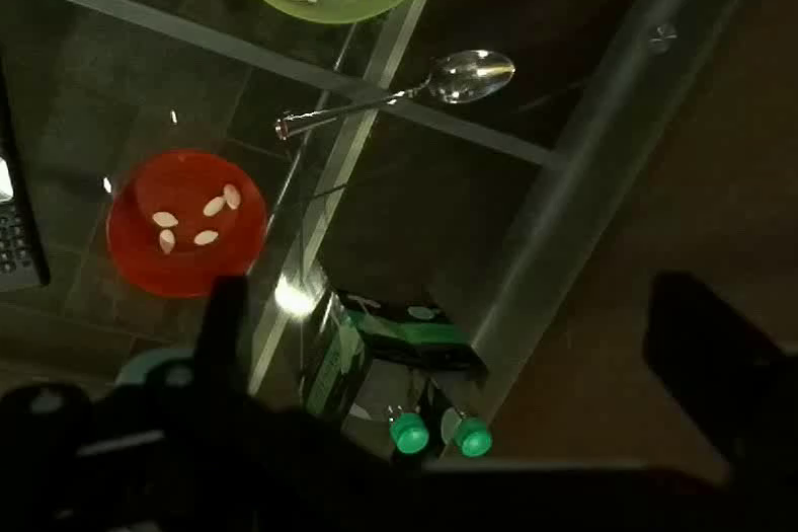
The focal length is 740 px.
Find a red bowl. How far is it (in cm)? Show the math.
Position in the image: (179, 178)
Endpoints: (106, 223), (265, 223)
Size in pixels = 265 - 106 = 159 px
Physical size ≈ 12.2 cm
Distance = focal length · physical size / size in pixels = 740 · 12.2 / 159 = 56.8 cm
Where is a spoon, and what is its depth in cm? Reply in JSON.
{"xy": [472, 72], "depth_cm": 60.5}
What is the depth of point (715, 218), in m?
0.647
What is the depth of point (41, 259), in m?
0.566
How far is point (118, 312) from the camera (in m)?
0.648
